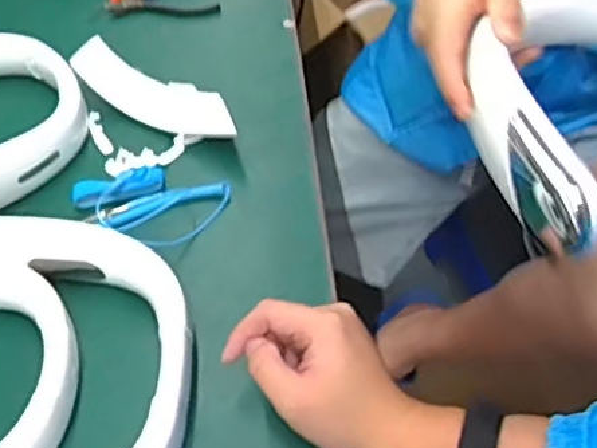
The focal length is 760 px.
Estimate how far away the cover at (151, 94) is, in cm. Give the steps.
Opposite edges: (70, 56), (237, 135)
Physical size ≈ 17.2 cm
Size in pixels = sqrt((237 - 70)^2 + (135 - 56)^2) = 185 px
Distance = focal length * physical size / size in pixels = 760 * 17.2 / 185 = 70.7 cm
